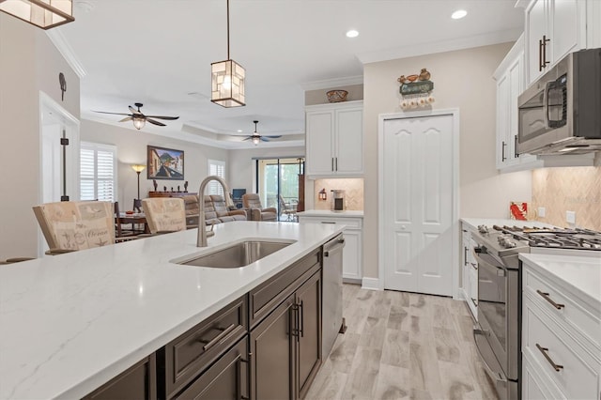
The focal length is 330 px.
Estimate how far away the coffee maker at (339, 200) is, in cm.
474.2
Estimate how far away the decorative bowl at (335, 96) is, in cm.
462.1
